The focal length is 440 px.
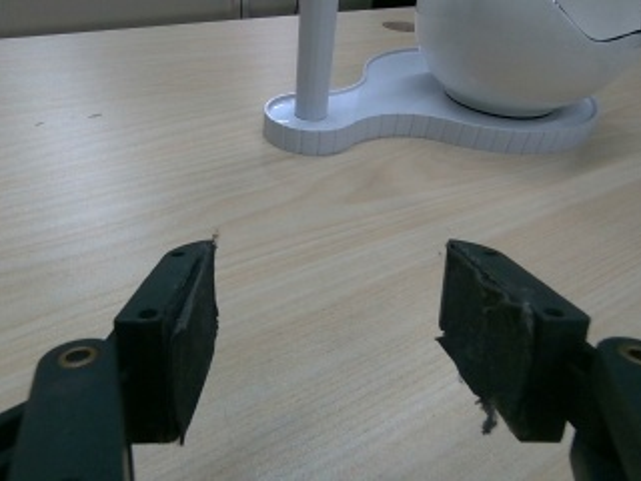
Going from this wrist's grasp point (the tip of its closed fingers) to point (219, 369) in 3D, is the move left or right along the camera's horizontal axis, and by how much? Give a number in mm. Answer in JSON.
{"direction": "left", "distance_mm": 35}

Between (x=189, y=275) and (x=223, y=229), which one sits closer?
(x=189, y=275)

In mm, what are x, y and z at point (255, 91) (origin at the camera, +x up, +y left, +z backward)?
(112, 49, -324)

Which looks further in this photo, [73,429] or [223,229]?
[223,229]

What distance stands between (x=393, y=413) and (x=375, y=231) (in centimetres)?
9.0

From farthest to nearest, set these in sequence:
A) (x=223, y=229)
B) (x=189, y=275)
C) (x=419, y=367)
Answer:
1. (x=223, y=229)
2. (x=419, y=367)
3. (x=189, y=275)

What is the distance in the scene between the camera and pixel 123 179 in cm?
21.7

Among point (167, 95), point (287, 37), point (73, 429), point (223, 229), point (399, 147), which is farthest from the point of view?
point (287, 37)

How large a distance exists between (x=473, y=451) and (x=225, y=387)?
0.075 m

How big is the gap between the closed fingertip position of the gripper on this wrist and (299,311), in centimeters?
5.2

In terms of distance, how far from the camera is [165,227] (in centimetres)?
19.1

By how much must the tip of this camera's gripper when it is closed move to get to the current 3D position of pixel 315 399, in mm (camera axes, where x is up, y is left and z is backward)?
(-42, 4, -20)

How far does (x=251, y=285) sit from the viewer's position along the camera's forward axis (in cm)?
16.9

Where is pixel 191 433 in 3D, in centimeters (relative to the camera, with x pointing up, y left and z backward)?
(-5.5, 3.7, -12.1)

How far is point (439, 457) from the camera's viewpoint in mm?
124

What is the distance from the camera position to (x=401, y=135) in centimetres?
28.1

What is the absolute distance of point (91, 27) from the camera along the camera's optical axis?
1332 mm

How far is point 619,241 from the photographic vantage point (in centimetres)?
21.6

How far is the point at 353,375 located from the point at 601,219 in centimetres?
16.8

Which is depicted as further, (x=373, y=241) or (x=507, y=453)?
(x=373, y=241)

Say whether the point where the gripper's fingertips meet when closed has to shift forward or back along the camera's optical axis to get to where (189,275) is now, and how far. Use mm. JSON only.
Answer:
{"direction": "back", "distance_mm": 32}

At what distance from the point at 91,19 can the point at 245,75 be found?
51.34 inches

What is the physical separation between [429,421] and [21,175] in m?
0.220

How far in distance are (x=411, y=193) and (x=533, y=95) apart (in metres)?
0.100

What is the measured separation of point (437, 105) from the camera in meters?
0.290

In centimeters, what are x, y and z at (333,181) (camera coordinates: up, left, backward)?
(3.1, -0.6, -23.3)

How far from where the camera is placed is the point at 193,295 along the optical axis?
3.12 inches
